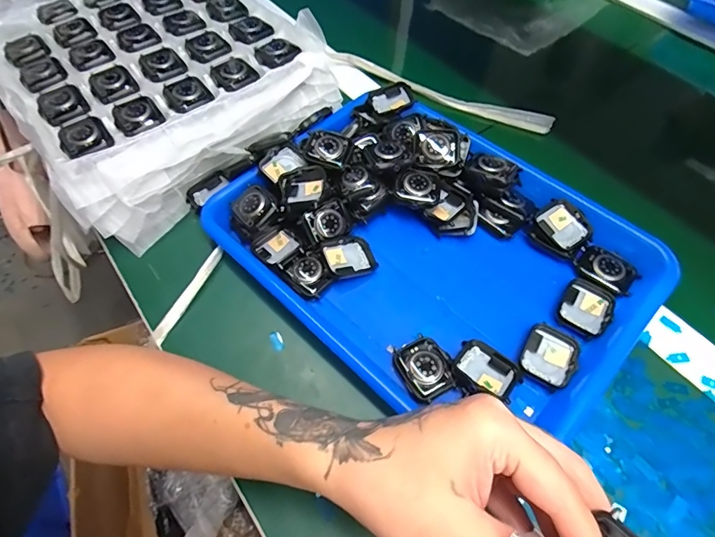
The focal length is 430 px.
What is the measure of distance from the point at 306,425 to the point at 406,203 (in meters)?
0.220

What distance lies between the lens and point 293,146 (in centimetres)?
40.8

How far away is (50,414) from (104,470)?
74.3cm

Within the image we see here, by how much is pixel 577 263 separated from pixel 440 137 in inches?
6.35

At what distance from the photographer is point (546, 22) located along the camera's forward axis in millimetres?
760

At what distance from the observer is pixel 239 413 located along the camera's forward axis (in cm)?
23.9

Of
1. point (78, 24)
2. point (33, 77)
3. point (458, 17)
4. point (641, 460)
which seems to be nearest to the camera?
point (641, 460)

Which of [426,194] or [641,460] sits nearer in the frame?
[641,460]

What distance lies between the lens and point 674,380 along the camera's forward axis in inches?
12.64

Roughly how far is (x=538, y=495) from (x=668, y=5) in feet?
2.274

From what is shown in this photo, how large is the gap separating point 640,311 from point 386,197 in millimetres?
218

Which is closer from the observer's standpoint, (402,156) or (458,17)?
(402,156)

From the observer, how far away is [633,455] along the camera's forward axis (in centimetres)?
29.4

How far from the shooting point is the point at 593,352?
0.317m

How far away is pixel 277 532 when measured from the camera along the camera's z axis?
0.899 ft

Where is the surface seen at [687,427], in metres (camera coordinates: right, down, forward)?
(0.229, 0.111, 0.302)

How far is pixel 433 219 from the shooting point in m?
0.382

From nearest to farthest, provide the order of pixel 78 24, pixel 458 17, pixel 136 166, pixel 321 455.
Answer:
pixel 321 455
pixel 136 166
pixel 78 24
pixel 458 17

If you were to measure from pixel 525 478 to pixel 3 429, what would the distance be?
279 mm

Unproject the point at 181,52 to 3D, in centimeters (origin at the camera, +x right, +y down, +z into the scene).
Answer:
(-17.8, -21.8, 43.6)

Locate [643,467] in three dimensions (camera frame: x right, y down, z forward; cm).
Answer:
(19.1, 13.3, 28.9)

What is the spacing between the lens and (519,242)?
38.1cm

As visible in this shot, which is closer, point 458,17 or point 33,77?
point 33,77
